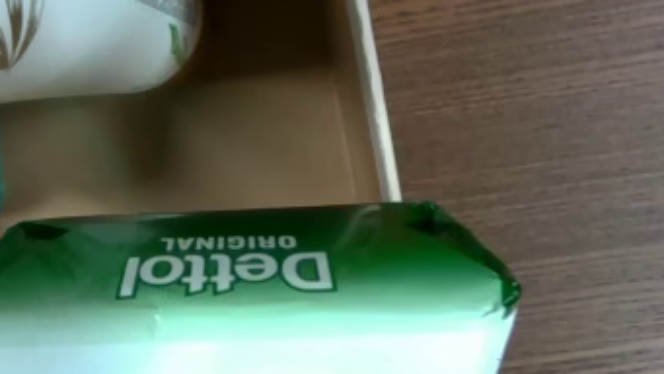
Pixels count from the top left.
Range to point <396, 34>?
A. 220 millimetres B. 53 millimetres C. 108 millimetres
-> A
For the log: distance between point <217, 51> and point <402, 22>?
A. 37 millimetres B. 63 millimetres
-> B
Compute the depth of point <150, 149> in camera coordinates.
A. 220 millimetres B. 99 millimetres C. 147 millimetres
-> A
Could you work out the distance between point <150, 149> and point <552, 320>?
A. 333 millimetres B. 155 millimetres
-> B
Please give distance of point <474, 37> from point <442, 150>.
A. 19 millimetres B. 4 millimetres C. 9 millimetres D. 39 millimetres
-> D
